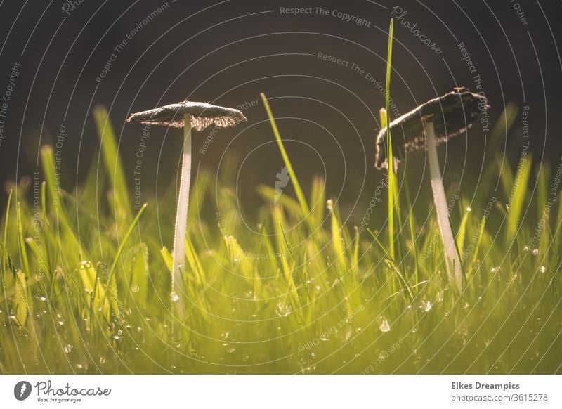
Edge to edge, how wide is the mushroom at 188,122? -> 2.7 centimeters
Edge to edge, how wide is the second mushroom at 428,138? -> 2.9 centimeters
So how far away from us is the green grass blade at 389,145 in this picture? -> 15.7 centimeters
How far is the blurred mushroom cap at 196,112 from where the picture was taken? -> 15.4 centimeters
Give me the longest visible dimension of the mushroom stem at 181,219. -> 4.6 centimeters
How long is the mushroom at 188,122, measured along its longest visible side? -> 4.9 centimeters
